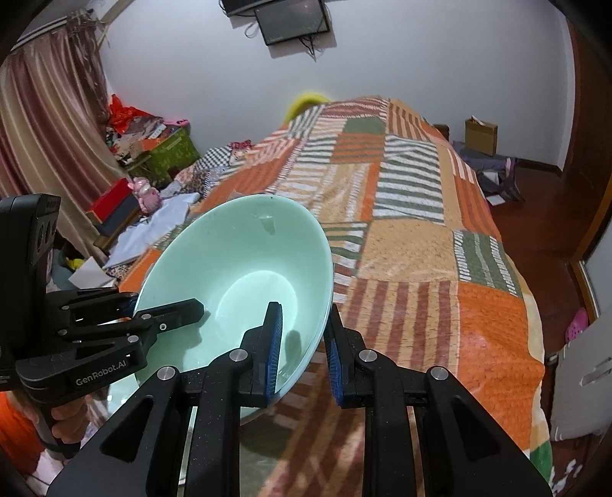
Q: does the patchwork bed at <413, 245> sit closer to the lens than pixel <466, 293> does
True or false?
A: false
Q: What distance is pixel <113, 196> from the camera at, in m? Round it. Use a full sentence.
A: The z-distance from the camera to pixel <113, 196> is 0.92 meters.
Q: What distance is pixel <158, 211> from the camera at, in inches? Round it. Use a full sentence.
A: Pixel <158, 211> appears at a camera distance of 37 inches.
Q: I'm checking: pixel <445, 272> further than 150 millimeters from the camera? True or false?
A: true
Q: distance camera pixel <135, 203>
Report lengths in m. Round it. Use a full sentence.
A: From the lens, pixel <135, 203> is about 1.06 meters away.
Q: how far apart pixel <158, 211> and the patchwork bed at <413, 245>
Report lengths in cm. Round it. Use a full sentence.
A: The real-world distance between pixel <158, 211> and the patchwork bed at <413, 245> is approximately 105 centimeters.
